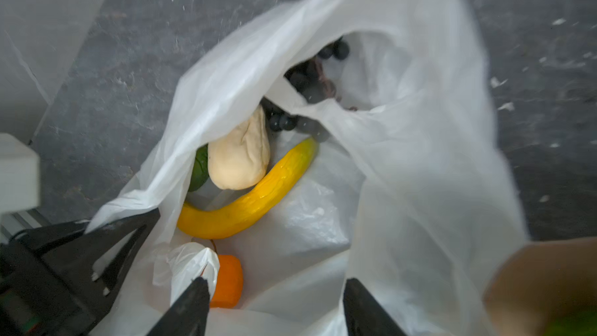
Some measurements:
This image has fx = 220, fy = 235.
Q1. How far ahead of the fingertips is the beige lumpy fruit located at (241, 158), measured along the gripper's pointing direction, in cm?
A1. about 13.5 cm

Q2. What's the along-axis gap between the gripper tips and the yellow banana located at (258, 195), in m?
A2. about 0.126 m

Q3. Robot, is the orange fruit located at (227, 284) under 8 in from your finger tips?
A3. yep

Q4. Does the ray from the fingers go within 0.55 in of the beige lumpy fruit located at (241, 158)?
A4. nope

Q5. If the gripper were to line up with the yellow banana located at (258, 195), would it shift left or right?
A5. left

